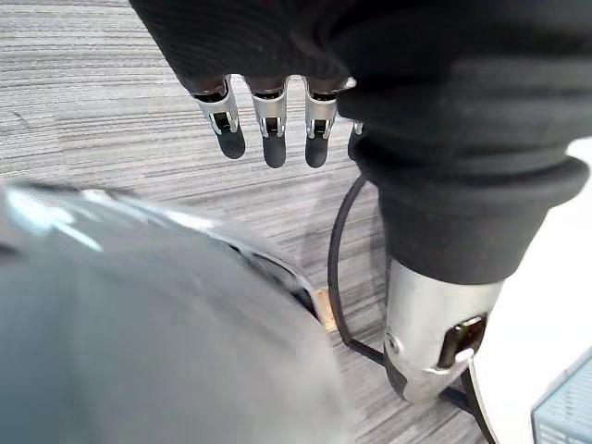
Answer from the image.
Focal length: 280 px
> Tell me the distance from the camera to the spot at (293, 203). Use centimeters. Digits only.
64.9
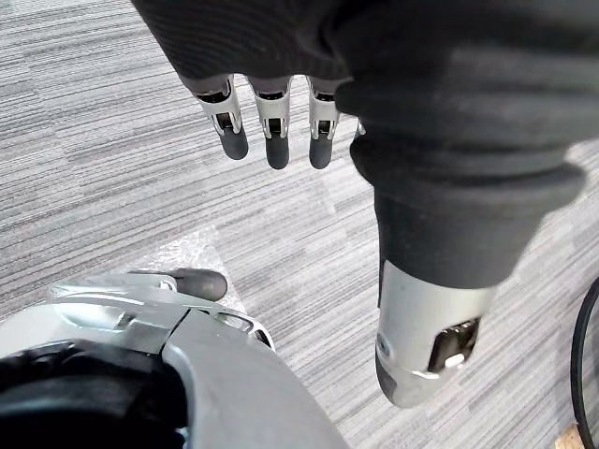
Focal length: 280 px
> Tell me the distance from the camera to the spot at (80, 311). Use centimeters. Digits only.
17.9
